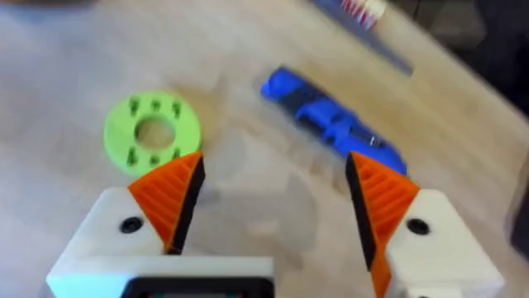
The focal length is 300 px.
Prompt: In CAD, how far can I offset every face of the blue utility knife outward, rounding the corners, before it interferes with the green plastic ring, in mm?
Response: 82

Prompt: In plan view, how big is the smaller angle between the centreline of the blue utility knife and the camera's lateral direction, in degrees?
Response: 33

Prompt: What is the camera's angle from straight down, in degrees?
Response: 22

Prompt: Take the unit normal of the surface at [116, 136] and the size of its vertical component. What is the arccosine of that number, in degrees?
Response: 7

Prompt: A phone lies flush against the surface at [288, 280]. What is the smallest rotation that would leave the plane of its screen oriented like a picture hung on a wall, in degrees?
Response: 90

